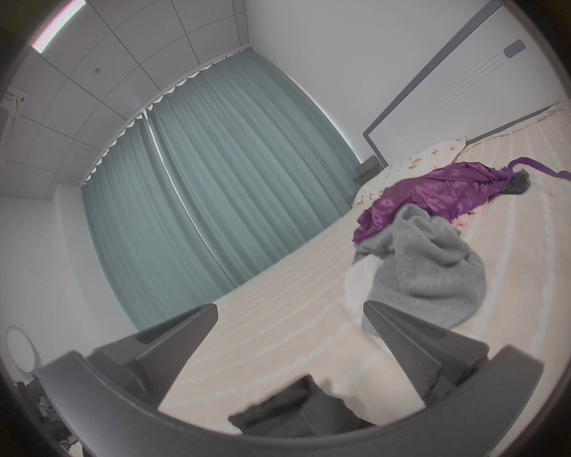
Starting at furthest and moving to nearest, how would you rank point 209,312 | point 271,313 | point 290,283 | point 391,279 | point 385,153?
point 385,153
point 290,283
point 271,313
point 391,279
point 209,312

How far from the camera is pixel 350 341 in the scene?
185 millimetres

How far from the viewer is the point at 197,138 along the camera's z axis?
134.9 cm

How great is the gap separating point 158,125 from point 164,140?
0.298 metres

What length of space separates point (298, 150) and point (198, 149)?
0.997m

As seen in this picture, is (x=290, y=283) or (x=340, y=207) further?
(x=340, y=207)

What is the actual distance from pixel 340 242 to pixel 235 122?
1534 mm

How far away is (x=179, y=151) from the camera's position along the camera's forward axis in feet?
4.399

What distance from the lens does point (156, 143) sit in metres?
1.325

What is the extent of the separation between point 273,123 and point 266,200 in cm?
79.7

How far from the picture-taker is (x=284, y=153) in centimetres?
139.6

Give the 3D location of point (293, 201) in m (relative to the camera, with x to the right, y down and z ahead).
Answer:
(0.071, -0.241, 1.402)

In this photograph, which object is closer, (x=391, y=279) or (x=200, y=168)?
(x=391, y=279)

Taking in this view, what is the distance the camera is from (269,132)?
54.58 inches

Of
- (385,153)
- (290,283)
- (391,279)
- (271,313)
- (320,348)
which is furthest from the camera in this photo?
(385,153)

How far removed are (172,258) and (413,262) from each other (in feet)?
5.847

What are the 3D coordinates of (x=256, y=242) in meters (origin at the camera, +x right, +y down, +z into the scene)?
(-0.257, 0.124, 1.390)

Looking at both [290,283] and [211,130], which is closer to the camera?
[290,283]

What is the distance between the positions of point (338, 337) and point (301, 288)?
257 mm

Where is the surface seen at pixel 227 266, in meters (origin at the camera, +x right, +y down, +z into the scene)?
(-0.534, 0.354, 1.380)

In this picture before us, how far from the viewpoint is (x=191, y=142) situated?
134.6cm

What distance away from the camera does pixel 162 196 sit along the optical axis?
4.396 feet

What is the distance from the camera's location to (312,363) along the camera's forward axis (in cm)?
18.5
